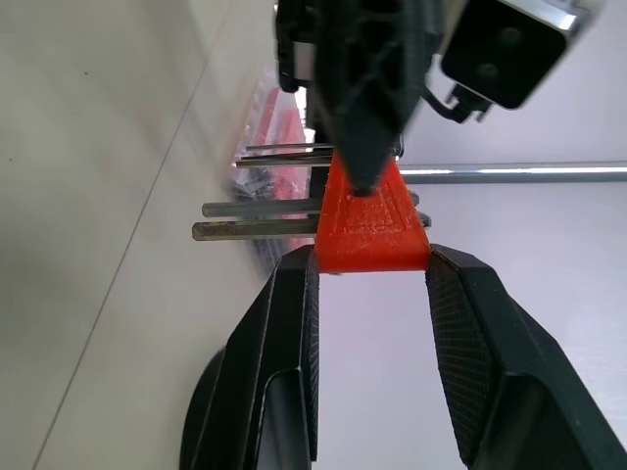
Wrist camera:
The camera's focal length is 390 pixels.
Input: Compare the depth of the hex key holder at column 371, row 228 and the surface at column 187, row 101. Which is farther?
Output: surface at column 187, row 101
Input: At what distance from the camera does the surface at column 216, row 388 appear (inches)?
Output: 2.3
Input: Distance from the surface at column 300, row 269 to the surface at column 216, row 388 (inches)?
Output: 1.2
